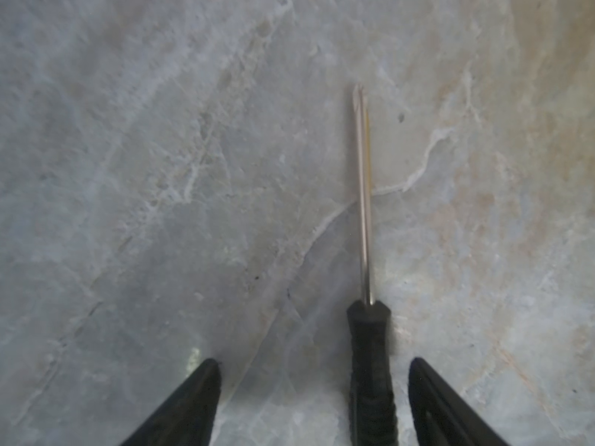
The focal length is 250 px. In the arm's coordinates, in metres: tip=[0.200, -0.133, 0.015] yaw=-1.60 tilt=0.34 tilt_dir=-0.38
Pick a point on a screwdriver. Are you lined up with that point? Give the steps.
Screwdriver: at (369, 348)
Where the gripper would land: (311, 356)
Gap right in the image ≈ 0.021 m
Gap up in the image ≈ 0.009 m
Image right, in the arm's axes = (cos(yaw), sin(yaw)) = (cos(-1.60), sin(-1.60)) = (-0.029, -1.000)
Image up, in the arm's axes = (-sin(yaw), cos(yaw)) = (1.000, -0.029)
Move = gap right × image right + gap up × image up = 0.021 × (-0.029, -1.000) + 0.009 × (1.000, -0.029) = (0.008, -0.021) m
Goal = tip + move = (0.200, -0.133) + (0.008, -0.021) = (0.208, -0.154) m
Length of the move = √(0.008² + (-0.021)²) = 0.022 m
Lined up (within 0.02 m)? 0.022 ≥ 0.02, so no
